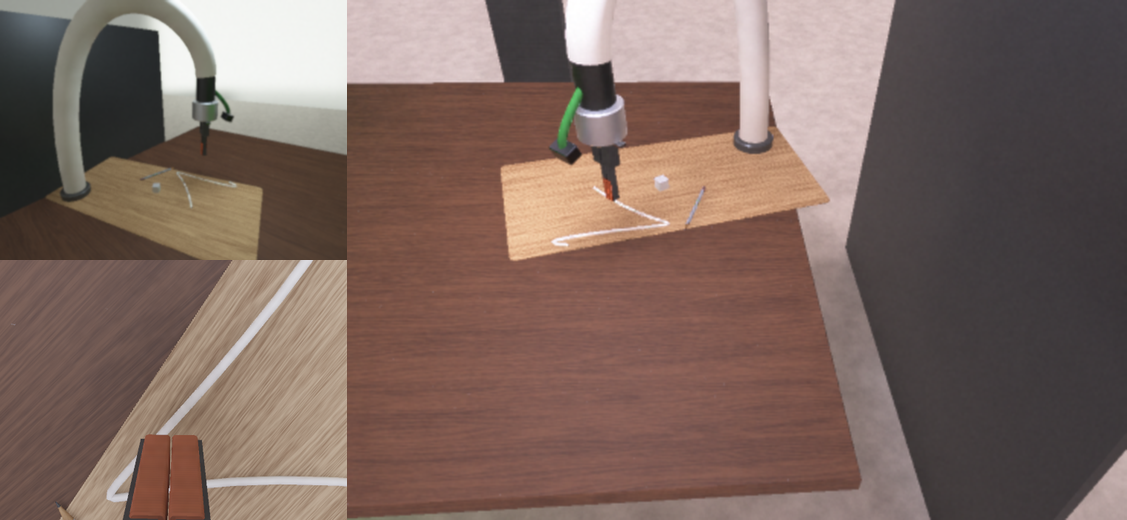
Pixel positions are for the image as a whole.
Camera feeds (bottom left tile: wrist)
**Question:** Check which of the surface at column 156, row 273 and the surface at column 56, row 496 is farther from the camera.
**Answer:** the surface at column 56, row 496

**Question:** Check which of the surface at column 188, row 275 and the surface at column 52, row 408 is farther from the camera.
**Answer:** the surface at column 52, row 408

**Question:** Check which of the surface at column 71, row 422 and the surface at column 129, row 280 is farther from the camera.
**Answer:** the surface at column 71, row 422

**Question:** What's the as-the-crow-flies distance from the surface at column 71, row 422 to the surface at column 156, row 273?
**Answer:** about 0.107 m

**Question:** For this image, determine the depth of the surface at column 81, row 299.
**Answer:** about 0.203 m

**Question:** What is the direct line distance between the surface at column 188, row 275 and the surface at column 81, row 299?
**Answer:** about 0.061 m

